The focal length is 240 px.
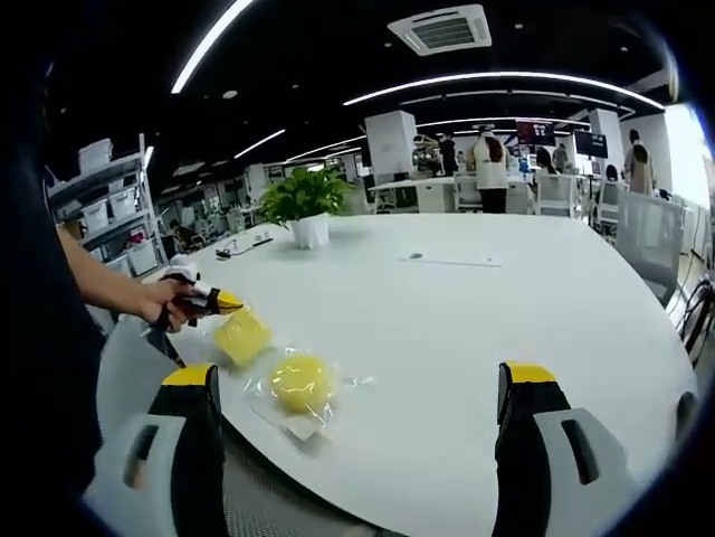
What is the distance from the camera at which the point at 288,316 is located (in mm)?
481

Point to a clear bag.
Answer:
(304, 405)

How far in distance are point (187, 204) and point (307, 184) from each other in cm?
589.3

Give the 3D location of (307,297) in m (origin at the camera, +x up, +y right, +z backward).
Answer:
(-0.079, -0.123, -0.551)

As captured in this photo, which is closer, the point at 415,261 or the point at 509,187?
the point at 415,261

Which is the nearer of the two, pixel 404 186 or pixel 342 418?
pixel 342 418

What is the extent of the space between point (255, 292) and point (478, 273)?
59.3 centimetres

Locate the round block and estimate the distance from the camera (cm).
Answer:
(298, 383), 25.4 cm

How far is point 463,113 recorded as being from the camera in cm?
499.1

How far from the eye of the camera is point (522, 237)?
648mm

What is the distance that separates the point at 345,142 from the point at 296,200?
219.29 inches

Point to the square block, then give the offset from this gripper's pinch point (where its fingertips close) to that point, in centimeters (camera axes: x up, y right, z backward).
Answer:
[240,335], offset (-6.6, -21.3, -22.5)

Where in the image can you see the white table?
(492, 324)

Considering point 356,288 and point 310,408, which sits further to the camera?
point 356,288

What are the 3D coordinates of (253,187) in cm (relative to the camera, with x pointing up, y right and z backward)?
(201.8, -280.0, -554.8)

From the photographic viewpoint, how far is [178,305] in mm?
338

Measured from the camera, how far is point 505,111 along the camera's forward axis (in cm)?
440.0

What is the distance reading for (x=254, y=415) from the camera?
245 mm

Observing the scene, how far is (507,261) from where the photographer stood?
52.6cm

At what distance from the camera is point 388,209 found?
13.989 feet

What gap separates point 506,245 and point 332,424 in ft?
2.179

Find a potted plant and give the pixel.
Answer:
(304, 205)
